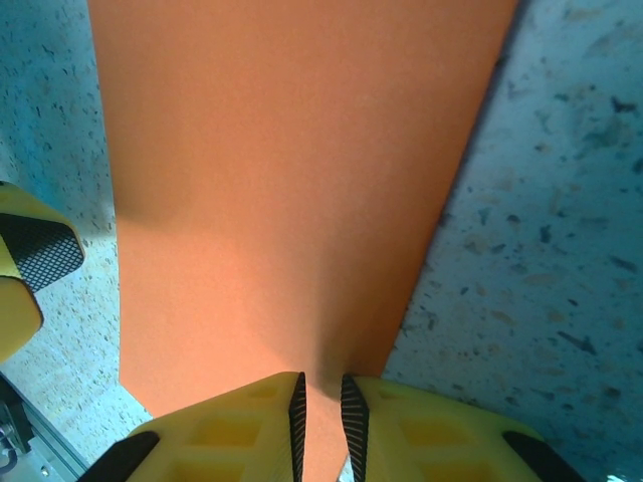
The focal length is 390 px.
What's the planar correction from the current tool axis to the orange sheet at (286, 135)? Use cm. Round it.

Left: 1 centimeter, then up: 6 centimeters.

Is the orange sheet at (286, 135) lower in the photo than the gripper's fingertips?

No.

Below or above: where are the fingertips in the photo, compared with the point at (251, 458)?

The fingertips appear above the point at (251, 458) in the photo.

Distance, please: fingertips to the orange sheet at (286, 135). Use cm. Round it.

6 centimeters.

